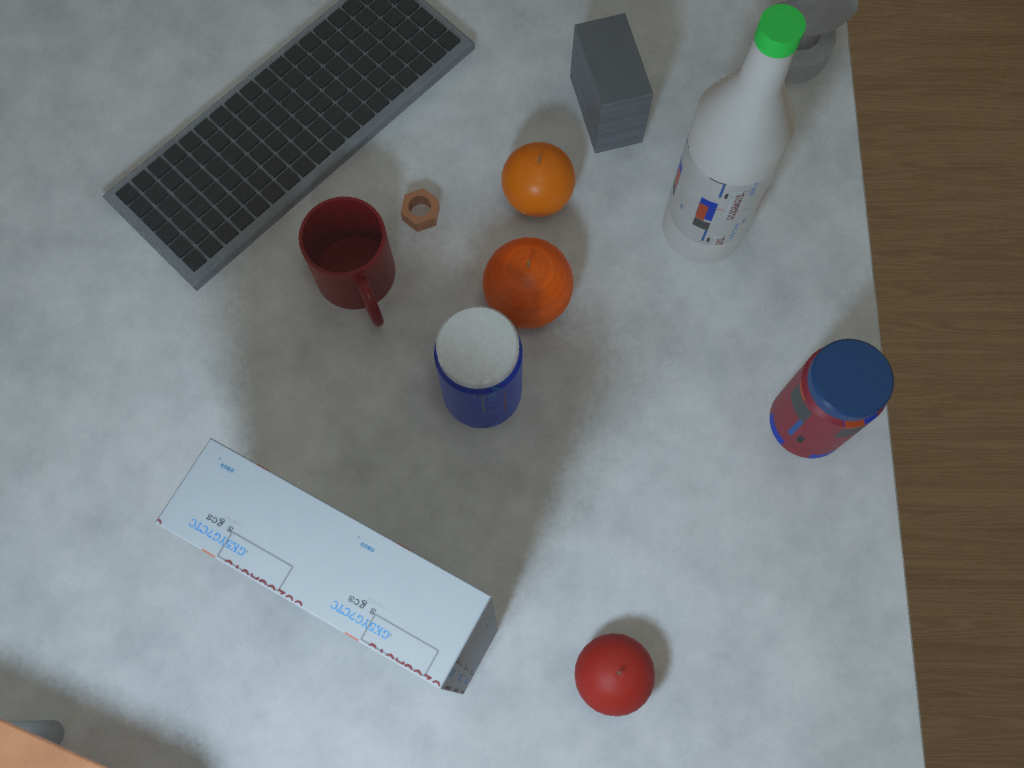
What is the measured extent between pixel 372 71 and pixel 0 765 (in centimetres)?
66.7

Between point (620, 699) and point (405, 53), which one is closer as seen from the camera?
point (620, 699)

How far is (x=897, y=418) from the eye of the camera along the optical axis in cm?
181.0

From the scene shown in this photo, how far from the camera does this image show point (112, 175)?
3.238 ft

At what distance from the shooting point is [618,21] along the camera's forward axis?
0.94m

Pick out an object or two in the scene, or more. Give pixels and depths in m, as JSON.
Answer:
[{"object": "jar", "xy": [479, 366], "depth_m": 0.796}]

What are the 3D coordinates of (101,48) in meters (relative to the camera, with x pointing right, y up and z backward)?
(-0.404, 0.330, -1.028)

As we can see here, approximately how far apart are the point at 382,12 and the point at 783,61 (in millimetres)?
468

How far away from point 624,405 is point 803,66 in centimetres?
36.9

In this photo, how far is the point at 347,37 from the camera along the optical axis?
101.5 centimetres

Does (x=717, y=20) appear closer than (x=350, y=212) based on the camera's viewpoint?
No

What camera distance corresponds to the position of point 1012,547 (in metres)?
1.74

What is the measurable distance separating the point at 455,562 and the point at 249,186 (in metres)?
0.40

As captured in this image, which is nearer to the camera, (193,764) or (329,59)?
(193,764)

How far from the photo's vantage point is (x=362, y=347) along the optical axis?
36.83 inches

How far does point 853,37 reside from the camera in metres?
2.04

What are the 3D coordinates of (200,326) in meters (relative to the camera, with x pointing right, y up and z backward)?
(-0.281, 0.052, -0.942)

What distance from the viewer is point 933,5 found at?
2.06m
